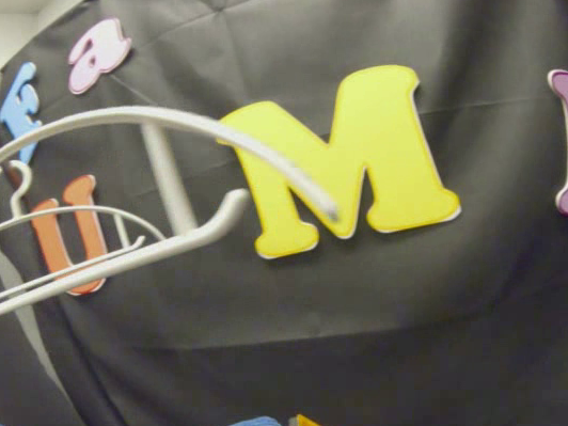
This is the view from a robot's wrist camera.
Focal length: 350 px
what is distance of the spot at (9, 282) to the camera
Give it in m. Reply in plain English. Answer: The distance between the lens and the spot at (9, 282) is 0.757 m.
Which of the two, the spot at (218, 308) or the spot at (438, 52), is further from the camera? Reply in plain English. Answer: As for the spot at (218, 308) and the spot at (438, 52), the farther away is the spot at (218, 308).
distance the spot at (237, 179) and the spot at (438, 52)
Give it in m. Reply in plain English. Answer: The estimated distance from the spot at (438, 52) to the spot at (237, 179) is 0.437 m.
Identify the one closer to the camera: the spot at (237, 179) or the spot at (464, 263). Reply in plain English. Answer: From the camera's viewpoint, the closer of the spot at (237, 179) and the spot at (464, 263) is the spot at (464, 263).
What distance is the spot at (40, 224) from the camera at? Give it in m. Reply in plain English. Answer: The depth of the spot at (40, 224) is 0.763 m.
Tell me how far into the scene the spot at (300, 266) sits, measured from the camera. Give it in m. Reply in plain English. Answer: From the viewpoint of this photo, the spot at (300, 266) is 0.575 m away.
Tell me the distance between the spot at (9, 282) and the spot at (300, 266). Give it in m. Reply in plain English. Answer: The spot at (9, 282) and the spot at (300, 266) sit about 0.874 m from each other.
